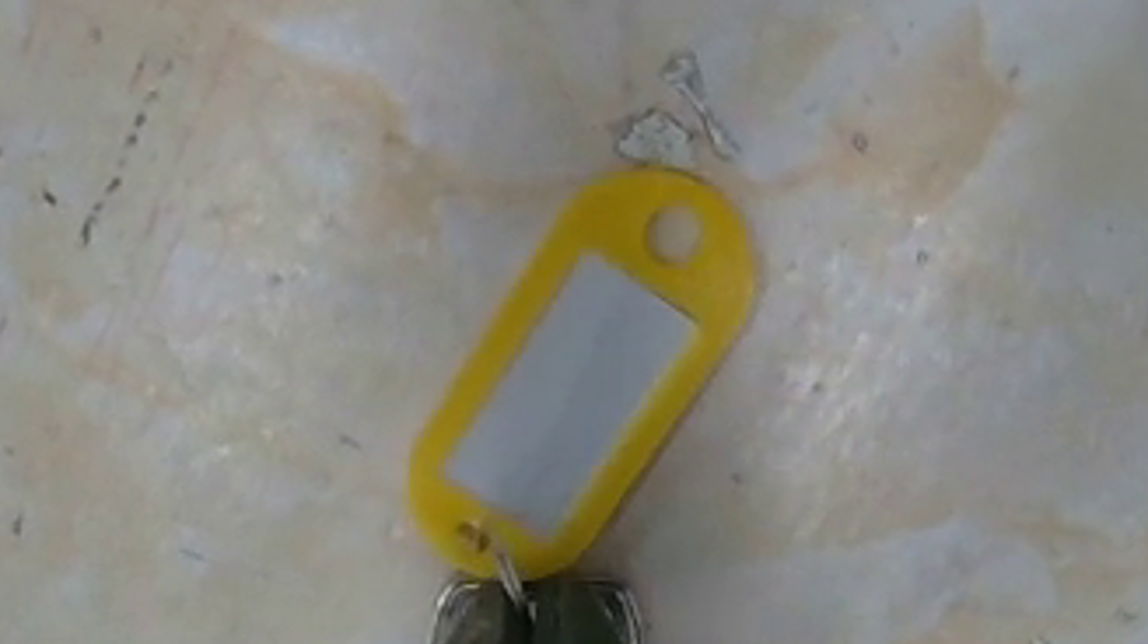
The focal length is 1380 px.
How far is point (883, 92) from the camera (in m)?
0.137
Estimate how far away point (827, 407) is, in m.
0.147
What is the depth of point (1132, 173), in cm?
13.9
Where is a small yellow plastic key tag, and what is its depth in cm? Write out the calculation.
Pixel: (621, 320)
Edges: (455, 564), (708, 186)
Span in pixels = √((708 - 455)² + (564 - 186)²) = 455 px
Actual span ≈ 5.0 cm
Distance = focal length · actual span / span in pixels = 1380 · 5.0 / 455 = 15.2 cm
